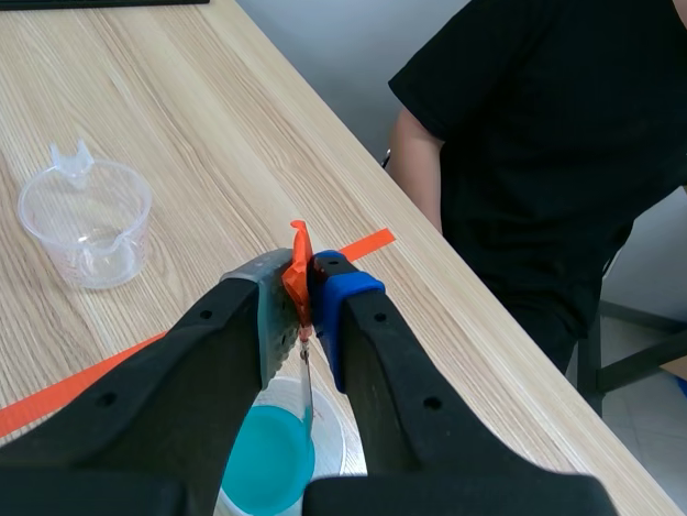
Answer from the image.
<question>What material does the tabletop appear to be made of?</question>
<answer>Light-coloured wood</answer>
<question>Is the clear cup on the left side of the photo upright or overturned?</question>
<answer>Upright</answer>
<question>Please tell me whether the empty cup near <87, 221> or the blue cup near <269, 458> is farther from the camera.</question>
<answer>empty cup</answer>
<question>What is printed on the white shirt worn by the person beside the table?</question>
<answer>The shirt is black, not white</answer>
